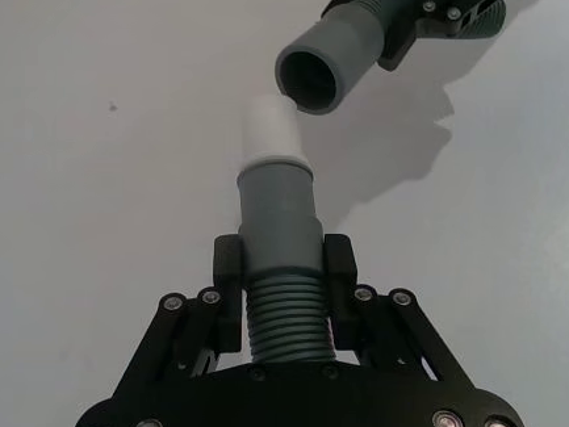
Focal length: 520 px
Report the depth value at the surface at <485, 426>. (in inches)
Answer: 3.9 inches
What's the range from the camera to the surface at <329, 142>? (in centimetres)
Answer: 24.9 centimetres
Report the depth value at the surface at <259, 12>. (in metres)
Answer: 0.308 metres
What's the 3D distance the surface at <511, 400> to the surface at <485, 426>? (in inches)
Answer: 3.7 inches
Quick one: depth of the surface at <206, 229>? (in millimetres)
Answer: 228 millimetres
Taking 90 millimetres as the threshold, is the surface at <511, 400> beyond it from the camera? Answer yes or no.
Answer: Yes
